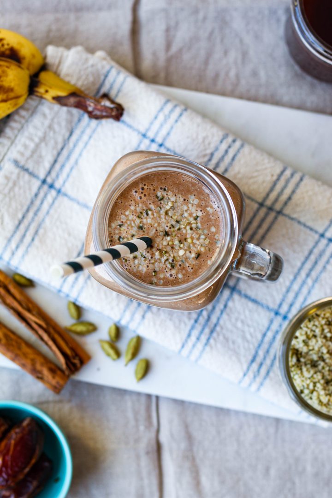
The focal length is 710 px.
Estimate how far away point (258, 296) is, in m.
0.443
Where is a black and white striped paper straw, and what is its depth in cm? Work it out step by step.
Location: (100, 257)
Edges: (51, 273), (151, 240)
Span in the image = sqrt((151 - 51)^2 + (273 - 240)^2) = 105 px
True span ≈ 4.8 cm
Distance from the camera = focal length * true span / span in the image = 710 * 4.8 / 105 = 32.5 cm
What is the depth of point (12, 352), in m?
0.450
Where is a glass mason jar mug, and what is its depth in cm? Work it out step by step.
Location: (223, 257)
Edges: (96, 198), (277, 278)
Span in the image = sqrt((277 - 96)^2 + (278 - 198)^2) = 198 px
True span ≈ 10.4 cm
Distance from the camera = focal length * true span / span in the image = 710 * 10.4 / 198 = 37.3 cm
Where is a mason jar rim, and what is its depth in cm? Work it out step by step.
Location: (216, 194)
Edges: (136, 162), (198, 293)
Span in the image = sqrt((198 - 136)^2 + (293 - 162)^2) = 145 px
True span ≈ 7.5 cm
Distance from the camera = focal length * true span / span in the image = 710 * 7.5 / 145 = 36.7 cm
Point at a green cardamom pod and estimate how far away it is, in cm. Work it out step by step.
Location: (81, 328)
Edges: (65, 328), (96, 328)
Span in the image = 96 - 65 = 31 px
True span ≈ 2.0 cm
Distance from the camera = focal length * true span / span in the image = 710 * 2.0 / 31 = 45.8 cm
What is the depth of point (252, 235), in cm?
44.1
